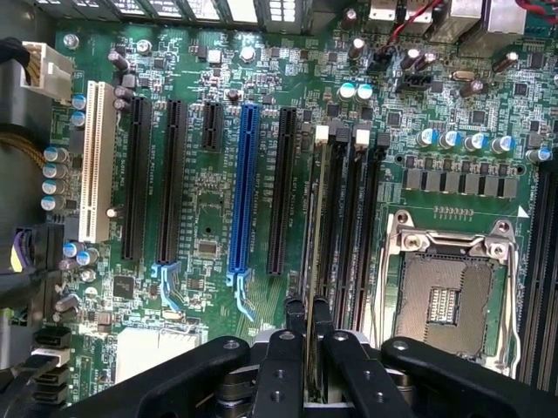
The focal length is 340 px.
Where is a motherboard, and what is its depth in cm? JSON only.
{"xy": [272, 165], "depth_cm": 19.2}
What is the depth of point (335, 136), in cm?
18.1
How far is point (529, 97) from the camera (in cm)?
18.5
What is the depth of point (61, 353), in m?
0.196
